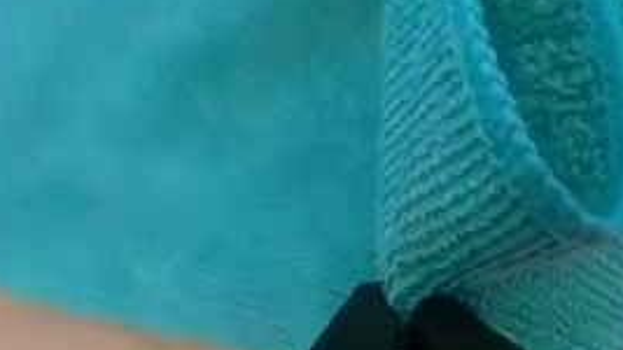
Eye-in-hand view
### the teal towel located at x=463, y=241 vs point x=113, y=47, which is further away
point x=113, y=47

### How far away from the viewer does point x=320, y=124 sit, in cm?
14.9 centimeters

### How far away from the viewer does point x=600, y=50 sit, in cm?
10.6 centimeters

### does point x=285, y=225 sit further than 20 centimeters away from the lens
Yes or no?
no

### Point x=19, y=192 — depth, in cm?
15.4 centimeters

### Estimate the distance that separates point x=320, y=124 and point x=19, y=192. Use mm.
63 millimeters

